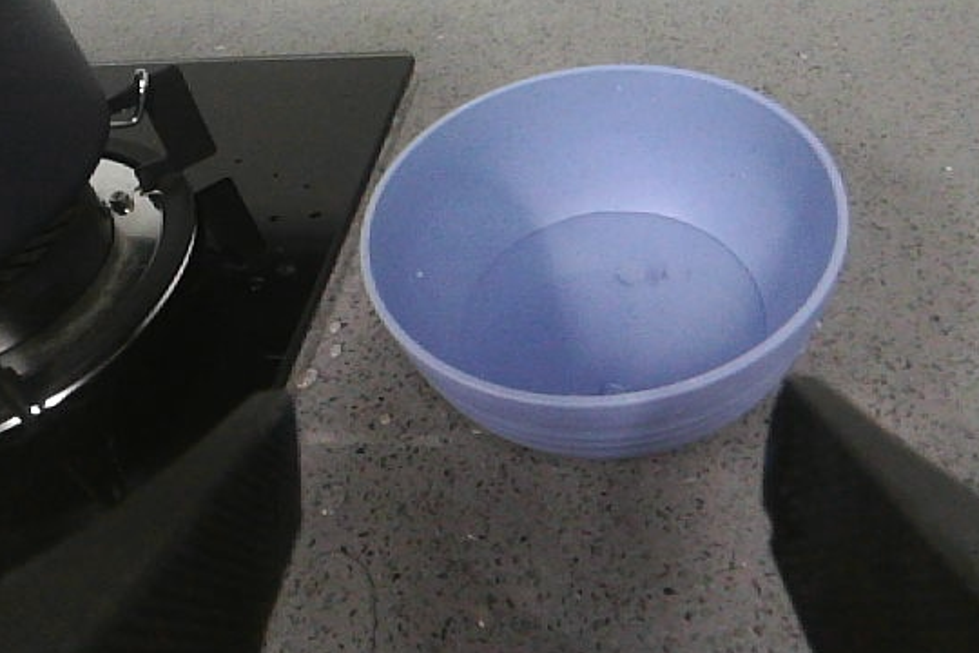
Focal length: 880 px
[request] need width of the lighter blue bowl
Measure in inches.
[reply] roughly 5 inches
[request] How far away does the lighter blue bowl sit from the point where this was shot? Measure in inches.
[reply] roughly 13 inches
